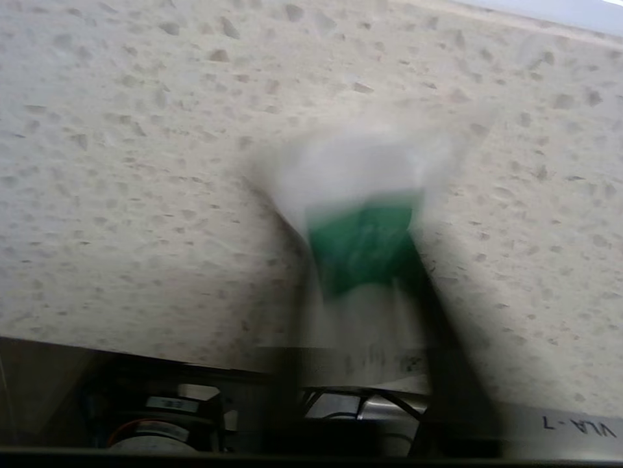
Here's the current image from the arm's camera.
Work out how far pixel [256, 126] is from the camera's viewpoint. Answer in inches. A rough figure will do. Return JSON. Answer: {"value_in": 5}
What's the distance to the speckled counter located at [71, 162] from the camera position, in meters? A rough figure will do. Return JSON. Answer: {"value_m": 0.12}
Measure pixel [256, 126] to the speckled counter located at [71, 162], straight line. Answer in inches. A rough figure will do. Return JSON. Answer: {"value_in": 2}
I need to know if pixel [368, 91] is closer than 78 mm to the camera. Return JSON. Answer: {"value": false}
